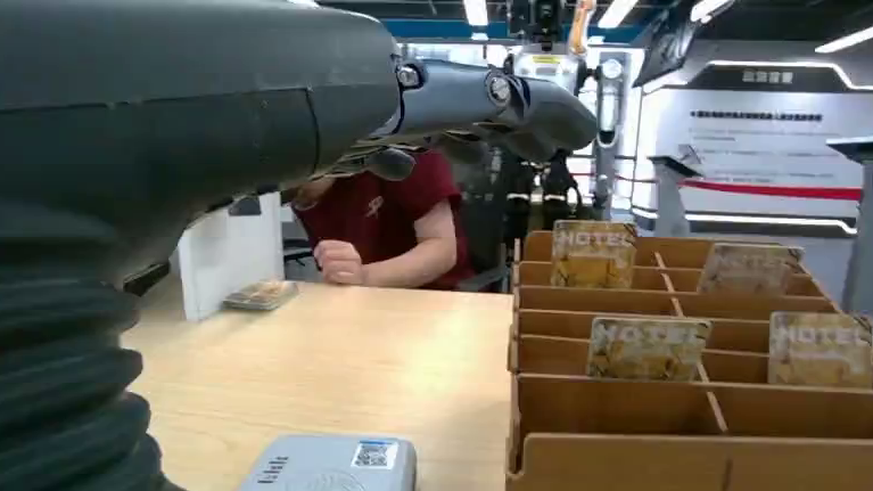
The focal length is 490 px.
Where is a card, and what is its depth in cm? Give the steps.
Pixel: (594, 245)
Opposite edges: (552, 252), (634, 256)
Apparent size = sqrt((634 - 552)**2 + (256 - 252)**2) = 82 px
Actual size ~ 5.3 cm
Depth = focal length * actual size / apparent size = 490 * 5.3 / 82 = 31.7 cm
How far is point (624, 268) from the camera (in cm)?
32.1
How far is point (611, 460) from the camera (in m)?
0.220
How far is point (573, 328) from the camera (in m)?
0.292
